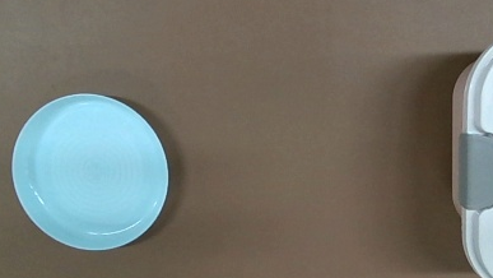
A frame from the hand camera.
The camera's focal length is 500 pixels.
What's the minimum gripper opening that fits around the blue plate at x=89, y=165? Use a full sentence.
The span of the blue plate at x=89, y=165 from edge to edge is 186 mm.
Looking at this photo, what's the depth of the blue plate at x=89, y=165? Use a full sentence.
The blue plate at x=89, y=165 is at a depth of 586 mm.
